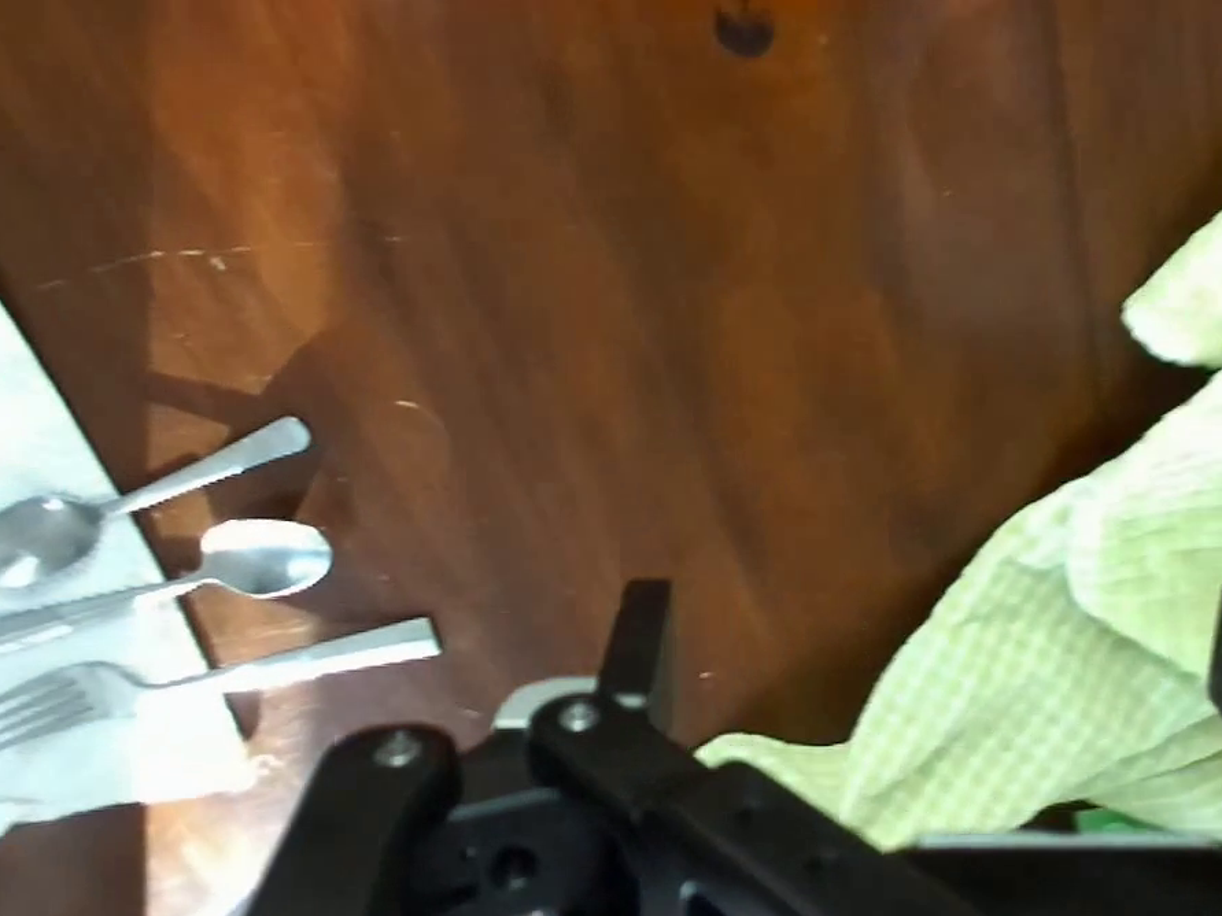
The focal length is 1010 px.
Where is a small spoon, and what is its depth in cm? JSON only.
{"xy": [34, 536], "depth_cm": 38.4}
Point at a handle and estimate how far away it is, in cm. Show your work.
Pixel: (279, 440)
Endpoints: (110, 500), (306, 429)
Size in pixels = √((306 - 110)² + (500 - 429)²) = 208 px
Actual size ≈ 8.2 cm
Distance = focal length × actual size / size in pixels = 1010 × 8.2 / 208 = 39.8 cm
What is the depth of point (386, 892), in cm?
8.8
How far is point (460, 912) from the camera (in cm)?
11.3
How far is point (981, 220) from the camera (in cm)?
35.6
